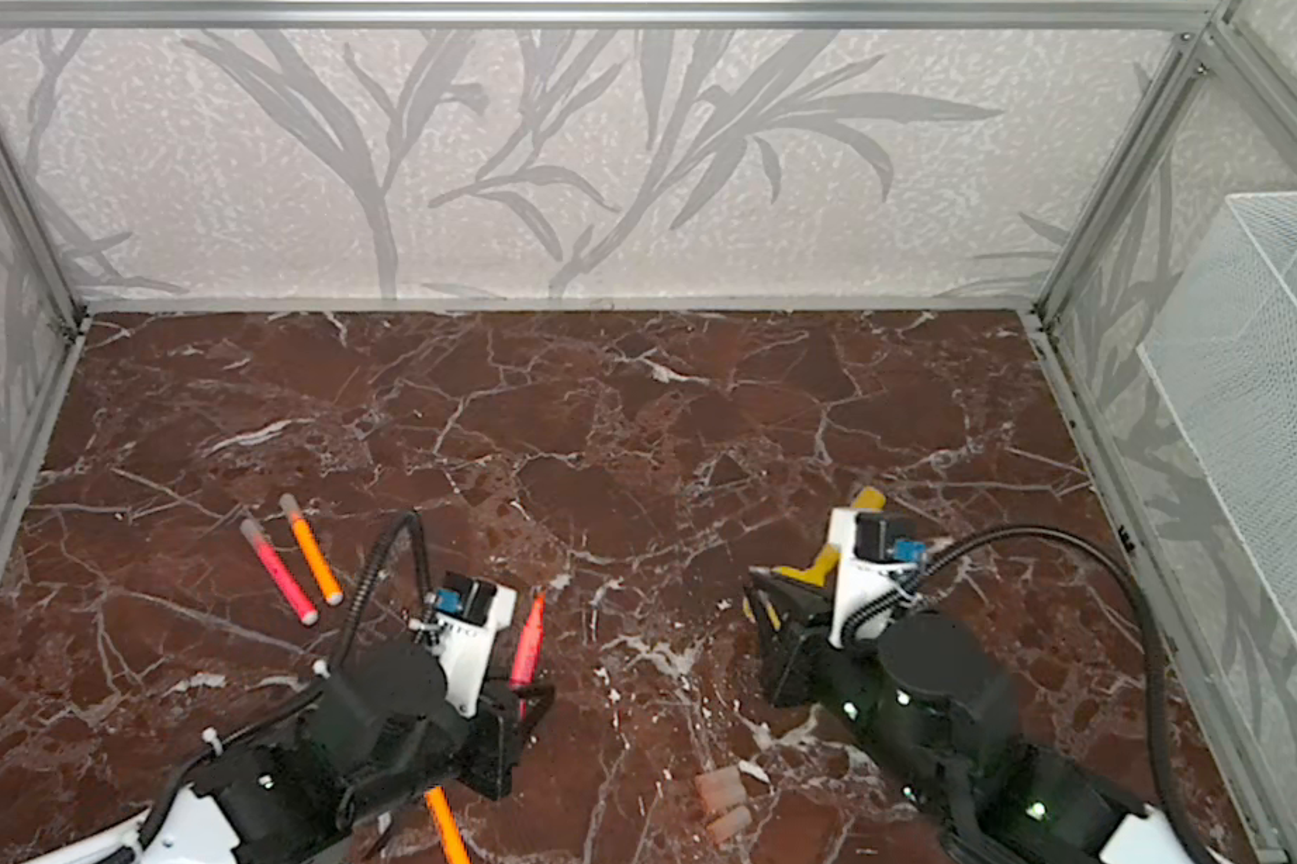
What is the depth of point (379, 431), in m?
1.127
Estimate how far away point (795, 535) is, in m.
1.044
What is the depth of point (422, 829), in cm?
85.7
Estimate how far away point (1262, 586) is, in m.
0.779
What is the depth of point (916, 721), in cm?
59.1
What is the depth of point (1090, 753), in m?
0.900
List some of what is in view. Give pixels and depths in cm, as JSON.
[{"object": "clear pen cap pair", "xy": [719, 788], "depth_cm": 87.1}, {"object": "orange pen beside red", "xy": [291, 507], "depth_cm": 105.3}, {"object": "clear pen cap pair", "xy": [715, 792], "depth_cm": 87.0}]
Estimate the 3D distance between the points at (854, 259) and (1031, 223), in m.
0.199
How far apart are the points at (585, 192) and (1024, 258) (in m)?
0.537
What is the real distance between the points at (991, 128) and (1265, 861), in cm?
72.4
